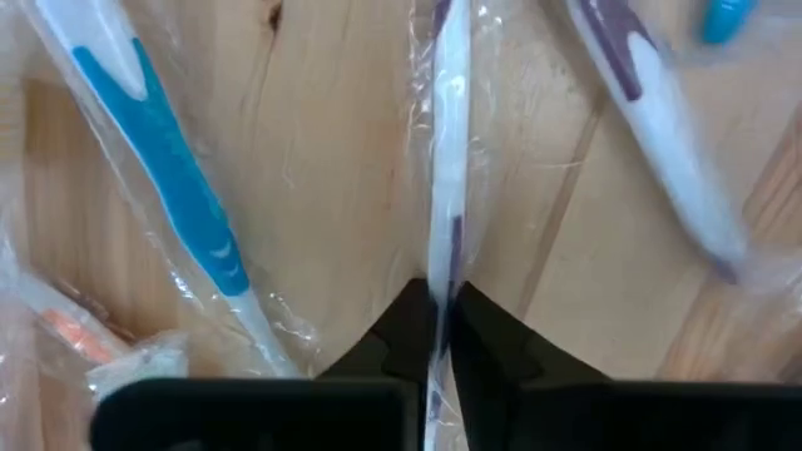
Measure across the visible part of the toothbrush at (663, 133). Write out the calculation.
Physical size ≈ 1.0 cm
Endpoints: (641, 146), (691, 119)
Size in the image = √((691 - 641)² + (146 - 119)²) = 57 px
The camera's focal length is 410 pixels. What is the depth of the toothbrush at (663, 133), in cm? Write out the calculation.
Depth = focal length × physical size / size in the image = 410 × 1.0 / 57 = 7.2 cm
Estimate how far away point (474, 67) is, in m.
0.07
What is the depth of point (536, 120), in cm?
7.8
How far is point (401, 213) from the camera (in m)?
0.09
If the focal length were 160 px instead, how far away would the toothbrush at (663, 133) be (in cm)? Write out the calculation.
Depth = focal length × physical size / size in the image = 160 × 1.0 / 57 = 2.8 cm
